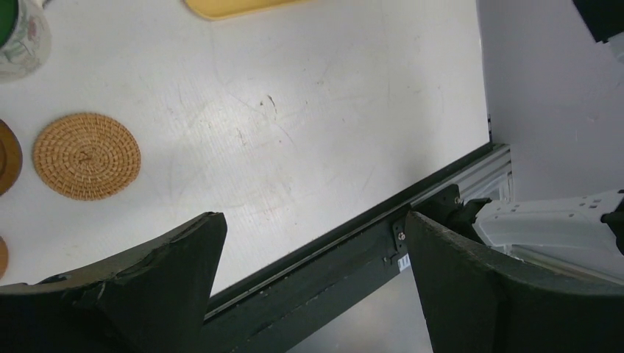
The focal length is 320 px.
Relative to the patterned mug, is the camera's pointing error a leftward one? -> No
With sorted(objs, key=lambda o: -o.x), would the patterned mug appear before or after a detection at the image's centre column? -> After
